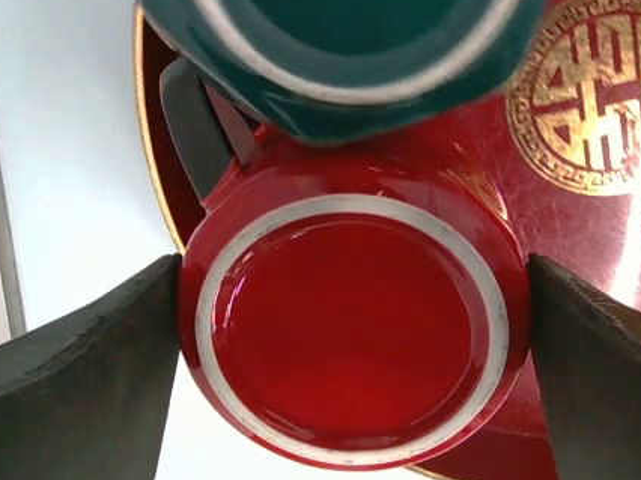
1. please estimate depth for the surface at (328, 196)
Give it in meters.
Close to 0.116 m.
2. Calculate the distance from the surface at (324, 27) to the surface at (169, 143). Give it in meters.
Straight line: 0.119 m.
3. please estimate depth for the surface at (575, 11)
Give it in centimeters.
17.7 cm, roughly.
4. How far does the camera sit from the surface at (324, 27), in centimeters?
It's roughly 7.8 cm from the lens.
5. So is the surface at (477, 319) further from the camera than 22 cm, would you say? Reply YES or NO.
NO.
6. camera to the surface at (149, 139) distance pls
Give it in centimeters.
The depth is 18.4 cm.
